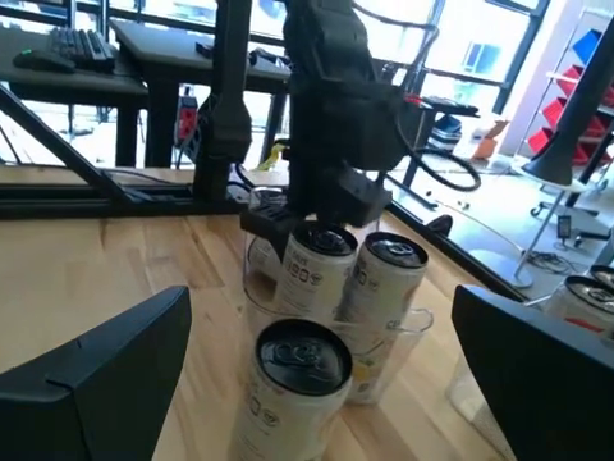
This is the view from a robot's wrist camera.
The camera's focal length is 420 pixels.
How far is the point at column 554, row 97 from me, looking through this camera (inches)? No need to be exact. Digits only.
168
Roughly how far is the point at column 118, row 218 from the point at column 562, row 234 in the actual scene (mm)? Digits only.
3575
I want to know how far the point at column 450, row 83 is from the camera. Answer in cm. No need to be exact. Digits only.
423
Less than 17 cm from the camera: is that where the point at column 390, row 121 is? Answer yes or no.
No
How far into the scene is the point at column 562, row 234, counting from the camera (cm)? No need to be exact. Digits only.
334
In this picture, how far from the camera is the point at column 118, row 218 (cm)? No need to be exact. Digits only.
59
